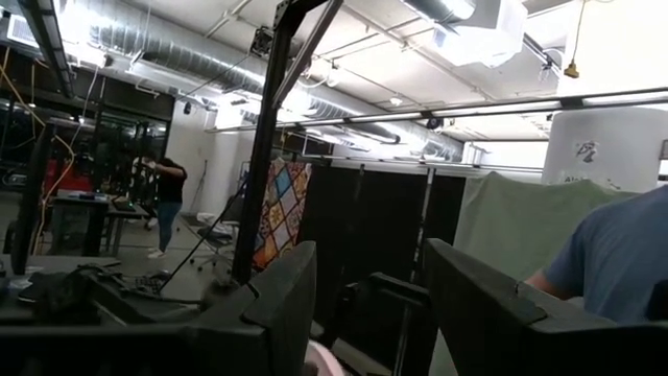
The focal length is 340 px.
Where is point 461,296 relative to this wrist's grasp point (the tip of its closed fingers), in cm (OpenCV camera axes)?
(1.9, 0.5, -3.1)

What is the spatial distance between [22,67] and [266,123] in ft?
18.267

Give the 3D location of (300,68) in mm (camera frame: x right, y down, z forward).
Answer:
(-78, -261, 719)

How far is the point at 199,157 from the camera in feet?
17.735

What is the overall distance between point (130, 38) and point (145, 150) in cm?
171.3

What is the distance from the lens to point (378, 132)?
5.247m

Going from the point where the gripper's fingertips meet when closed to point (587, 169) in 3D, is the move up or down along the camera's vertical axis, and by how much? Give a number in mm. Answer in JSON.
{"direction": "up", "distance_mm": 162}

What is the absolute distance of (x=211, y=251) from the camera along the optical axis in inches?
191.33

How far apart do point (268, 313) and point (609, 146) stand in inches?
108.44

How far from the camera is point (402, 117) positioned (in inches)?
141.28

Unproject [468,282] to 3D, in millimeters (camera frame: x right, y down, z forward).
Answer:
(30, 20, 76)

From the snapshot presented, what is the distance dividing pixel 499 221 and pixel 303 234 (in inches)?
90.54

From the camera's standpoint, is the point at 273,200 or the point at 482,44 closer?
the point at 482,44

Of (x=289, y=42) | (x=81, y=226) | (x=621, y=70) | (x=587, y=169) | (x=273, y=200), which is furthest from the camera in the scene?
(x=273, y=200)

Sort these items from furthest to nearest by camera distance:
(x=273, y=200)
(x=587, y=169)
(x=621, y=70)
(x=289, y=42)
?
(x=273, y=200) > (x=587, y=169) > (x=621, y=70) > (x=289, y=42)

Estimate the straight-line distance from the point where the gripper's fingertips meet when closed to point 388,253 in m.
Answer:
2.844

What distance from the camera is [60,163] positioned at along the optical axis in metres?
3.375

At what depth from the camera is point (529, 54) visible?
308.5cm

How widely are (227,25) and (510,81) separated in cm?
325.4

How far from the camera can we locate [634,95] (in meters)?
1.827

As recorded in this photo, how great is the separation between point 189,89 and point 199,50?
984 millimetres

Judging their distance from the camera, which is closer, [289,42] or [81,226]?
[289,42]

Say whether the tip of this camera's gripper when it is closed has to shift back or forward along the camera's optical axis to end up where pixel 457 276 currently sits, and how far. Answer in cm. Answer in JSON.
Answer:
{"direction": "back", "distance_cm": 2.9}

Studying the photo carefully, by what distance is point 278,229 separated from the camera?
4.376m

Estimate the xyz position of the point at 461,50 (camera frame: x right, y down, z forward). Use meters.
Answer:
(0.903, -1.015, 2.427)

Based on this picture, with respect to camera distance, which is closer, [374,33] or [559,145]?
[559,145]

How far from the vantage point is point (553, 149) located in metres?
2.407
